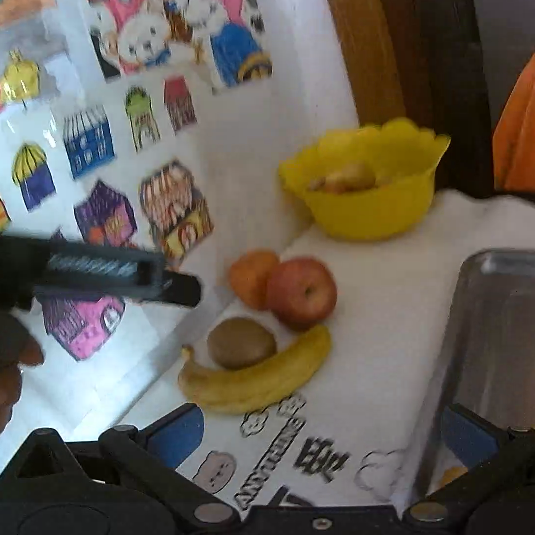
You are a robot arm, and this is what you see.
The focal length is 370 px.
Is the sticker @ (86, 131) nearer the camera than the yellow bowl, or is it the reverse? Reply in plain English.
Between the sticker @ (86, 131) and the yellow bowl, the one closer to the camera is the sticker.
check: width of the kiwi @ (239, 342) < 0.09 metres?
yes
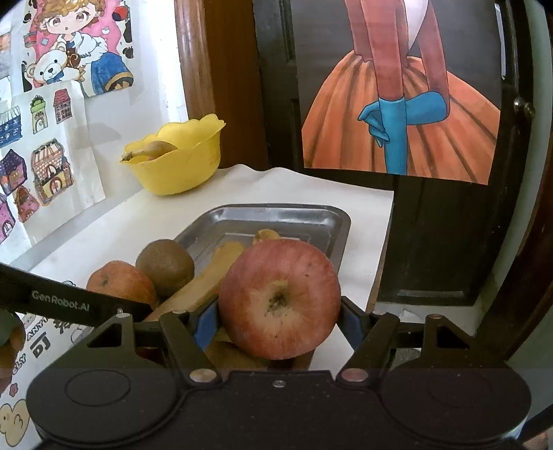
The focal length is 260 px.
Is the yellow bowl nearer the camera than the round red apple, or is it the reverse? Reply in plain English.
Between the yellow bowl and the round red apple, the one closer to the camera is the round red apple.
check: width of the round red apple < 0.11 metres?
yes
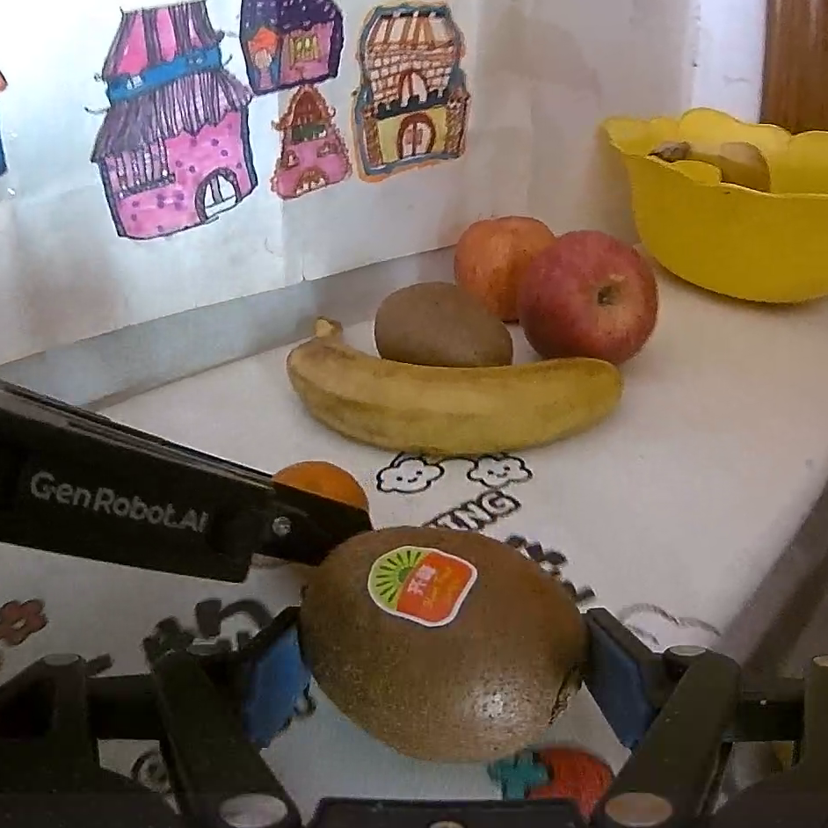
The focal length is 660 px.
Is the brown kiwi @ (471, 688) nearer the camera than the yellow bowl, or is it the reverse? Reply in plain English.
Between the brown kiwi @ (471, 688) and the yellow bowl, the one closer to the camera is the brown kiwi.
check: width of the brown kiwi @ (471, 688) < 0.11 metres?
yes
